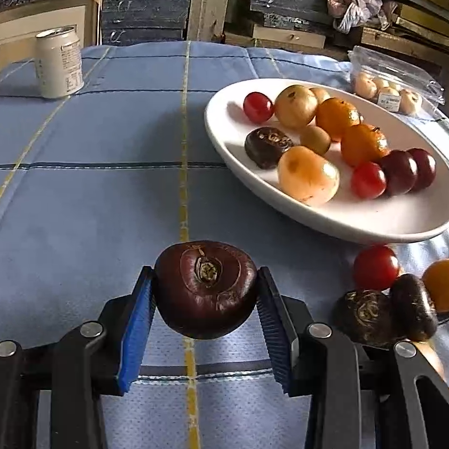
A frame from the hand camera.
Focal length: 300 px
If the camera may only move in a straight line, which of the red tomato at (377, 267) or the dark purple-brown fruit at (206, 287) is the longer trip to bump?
the red tomato
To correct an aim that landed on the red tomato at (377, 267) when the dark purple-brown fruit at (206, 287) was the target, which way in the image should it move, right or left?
left
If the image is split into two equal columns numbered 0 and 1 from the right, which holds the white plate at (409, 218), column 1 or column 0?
column 0
